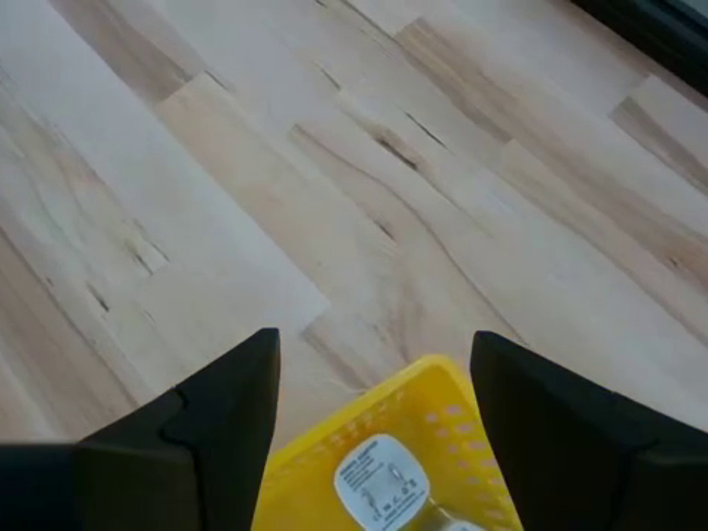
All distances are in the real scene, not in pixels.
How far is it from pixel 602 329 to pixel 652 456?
0.618 ft

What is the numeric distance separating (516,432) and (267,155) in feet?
0.66

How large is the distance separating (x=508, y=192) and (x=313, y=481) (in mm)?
167

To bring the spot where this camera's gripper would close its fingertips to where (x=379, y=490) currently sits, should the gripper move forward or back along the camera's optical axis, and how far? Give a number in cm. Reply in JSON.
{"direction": "forward", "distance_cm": 6.0}

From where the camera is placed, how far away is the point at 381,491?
16.9 centimetres

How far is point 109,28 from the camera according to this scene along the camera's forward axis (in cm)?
27.7

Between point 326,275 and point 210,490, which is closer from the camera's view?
point 210,490

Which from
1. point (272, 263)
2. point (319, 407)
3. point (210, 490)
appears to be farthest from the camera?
point (272, 263)

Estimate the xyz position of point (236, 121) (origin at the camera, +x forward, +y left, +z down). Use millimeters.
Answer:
(258, 64, -78)

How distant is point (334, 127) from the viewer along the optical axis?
25.8cm

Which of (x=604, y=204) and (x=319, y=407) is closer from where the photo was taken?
(x=319, y=407)

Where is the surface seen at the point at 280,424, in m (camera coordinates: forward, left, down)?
(0.211, 0.032, 0.070)

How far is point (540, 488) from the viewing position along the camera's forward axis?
79mm

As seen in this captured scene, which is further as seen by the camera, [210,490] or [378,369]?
[378,369]

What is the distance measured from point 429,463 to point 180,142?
202mm

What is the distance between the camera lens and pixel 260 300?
0.23 meters

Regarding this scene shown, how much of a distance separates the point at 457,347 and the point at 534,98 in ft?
0.48

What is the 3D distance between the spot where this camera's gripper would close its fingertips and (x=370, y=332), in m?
0.12

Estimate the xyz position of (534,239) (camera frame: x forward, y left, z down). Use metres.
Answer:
(0.241, -0.089, -0.013)

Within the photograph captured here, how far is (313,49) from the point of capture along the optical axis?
0.900 feet

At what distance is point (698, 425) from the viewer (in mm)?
215

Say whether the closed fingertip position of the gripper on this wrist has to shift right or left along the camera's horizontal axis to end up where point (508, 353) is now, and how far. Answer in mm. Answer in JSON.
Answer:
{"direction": "right", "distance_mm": 24}

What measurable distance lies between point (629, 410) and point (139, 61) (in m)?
0.29

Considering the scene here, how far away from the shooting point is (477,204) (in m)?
0.25

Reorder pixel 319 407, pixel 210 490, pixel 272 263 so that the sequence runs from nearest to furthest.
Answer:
pixel 210 490, pixel 319 407, pixel 272 263

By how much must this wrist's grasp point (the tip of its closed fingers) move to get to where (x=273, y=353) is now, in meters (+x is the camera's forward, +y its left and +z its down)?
(-0.016, 0.021, -0.002)

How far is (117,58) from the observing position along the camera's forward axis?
0.886ft
